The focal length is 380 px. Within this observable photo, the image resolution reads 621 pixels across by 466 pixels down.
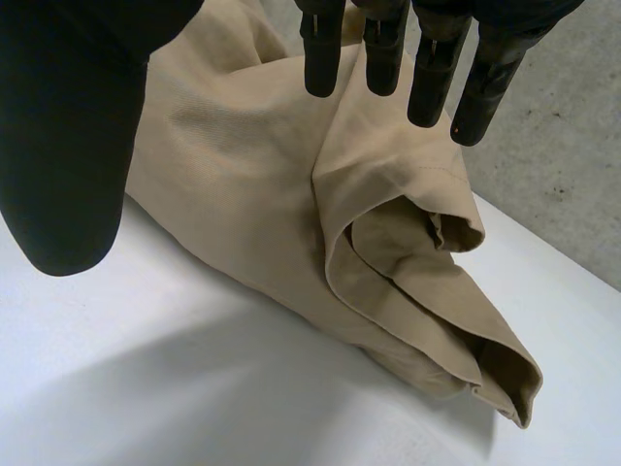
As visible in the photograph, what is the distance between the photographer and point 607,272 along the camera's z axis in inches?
22.62

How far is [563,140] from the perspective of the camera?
585 mm

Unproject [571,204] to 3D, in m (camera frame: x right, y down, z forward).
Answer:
(0.413, -0.040, 0.590)

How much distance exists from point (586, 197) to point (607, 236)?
6.5cm

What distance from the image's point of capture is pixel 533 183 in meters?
0.62

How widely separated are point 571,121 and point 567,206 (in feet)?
0.42

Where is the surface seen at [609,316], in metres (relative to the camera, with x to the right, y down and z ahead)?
(0.382, 0.110, 0.478)

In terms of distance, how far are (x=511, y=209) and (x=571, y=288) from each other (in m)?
0.18

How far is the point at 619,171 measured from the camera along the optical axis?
54.9cm

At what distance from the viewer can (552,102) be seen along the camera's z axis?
58.6 centimetres

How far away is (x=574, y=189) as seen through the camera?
23.03 inches

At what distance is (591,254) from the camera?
58.5 cm

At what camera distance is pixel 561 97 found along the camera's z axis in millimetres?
578

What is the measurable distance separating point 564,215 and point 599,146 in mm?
111

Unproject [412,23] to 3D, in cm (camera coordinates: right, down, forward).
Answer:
(19.4, -37.8, 69.6)

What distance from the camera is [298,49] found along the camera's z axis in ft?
2.83
